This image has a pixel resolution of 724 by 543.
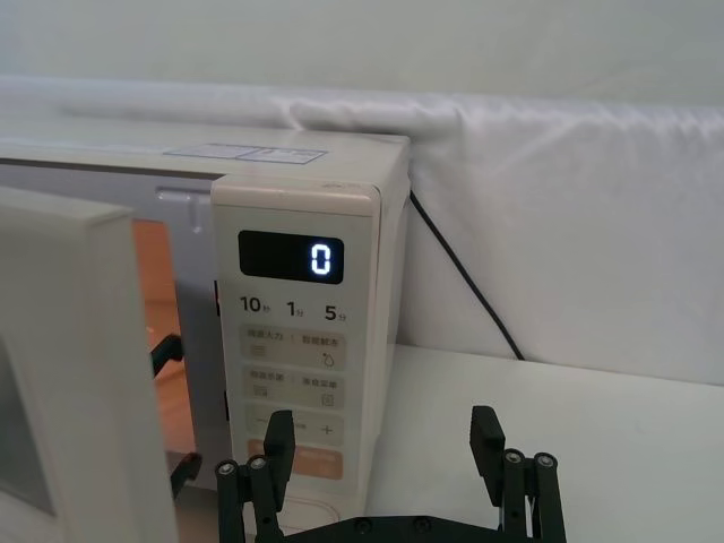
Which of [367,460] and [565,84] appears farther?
[565,84]

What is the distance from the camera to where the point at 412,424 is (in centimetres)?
43.2

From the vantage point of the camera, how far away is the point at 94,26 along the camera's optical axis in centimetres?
57.0

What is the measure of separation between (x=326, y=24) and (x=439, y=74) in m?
0.147

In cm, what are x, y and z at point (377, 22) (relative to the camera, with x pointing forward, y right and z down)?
(51.7, 1.8, -29.5)

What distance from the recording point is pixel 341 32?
1.730 ft

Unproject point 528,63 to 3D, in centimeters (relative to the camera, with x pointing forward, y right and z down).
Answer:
(50.8, 19.2, -24.2)

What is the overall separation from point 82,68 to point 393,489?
2.125ft

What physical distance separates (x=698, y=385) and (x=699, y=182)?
0.241 metres

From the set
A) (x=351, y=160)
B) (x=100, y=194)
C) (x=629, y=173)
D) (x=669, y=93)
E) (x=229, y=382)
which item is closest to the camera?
(x=100, y=194)

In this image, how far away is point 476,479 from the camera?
375 mm

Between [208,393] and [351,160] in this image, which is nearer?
[208,393]

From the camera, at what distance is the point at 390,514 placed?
0.341 m

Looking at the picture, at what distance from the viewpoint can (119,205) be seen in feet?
0.721

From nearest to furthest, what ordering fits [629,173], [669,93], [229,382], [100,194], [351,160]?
[100,194], [229,382], [351,160], [629,173], [669,93]

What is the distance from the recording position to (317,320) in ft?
0.745

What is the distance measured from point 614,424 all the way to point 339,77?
49.4 centimetres

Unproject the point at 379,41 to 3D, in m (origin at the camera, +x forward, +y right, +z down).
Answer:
(0.524, 0.021, -0.276)

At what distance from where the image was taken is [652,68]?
0.486 m

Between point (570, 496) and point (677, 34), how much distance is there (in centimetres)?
48.0

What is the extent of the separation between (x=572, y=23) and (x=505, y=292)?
306 mm

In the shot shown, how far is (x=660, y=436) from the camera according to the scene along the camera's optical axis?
0.433 metres

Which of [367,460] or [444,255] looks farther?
[444,255]
